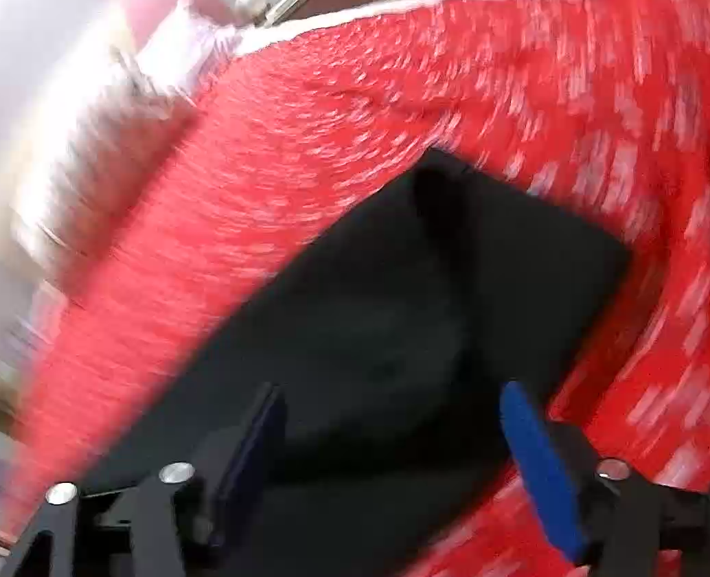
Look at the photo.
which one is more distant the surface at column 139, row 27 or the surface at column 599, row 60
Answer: surface at column 139, row 27
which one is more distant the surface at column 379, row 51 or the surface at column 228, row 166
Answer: surface at column 228, row 166
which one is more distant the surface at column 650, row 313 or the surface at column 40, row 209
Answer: surface at column 40, row 209
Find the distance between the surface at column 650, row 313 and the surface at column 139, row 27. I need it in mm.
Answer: 1901
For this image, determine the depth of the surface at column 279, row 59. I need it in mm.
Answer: 787
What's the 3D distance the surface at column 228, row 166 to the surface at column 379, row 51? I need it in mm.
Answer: 278
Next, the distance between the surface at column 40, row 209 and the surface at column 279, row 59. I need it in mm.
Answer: 867
